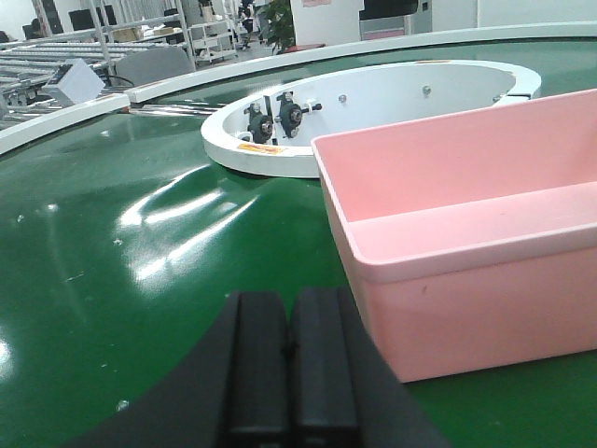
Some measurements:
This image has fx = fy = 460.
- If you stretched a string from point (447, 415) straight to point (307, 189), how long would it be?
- About 35.9 centimeters
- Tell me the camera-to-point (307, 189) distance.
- About 59.4 centimeters
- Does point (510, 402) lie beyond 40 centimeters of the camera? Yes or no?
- No
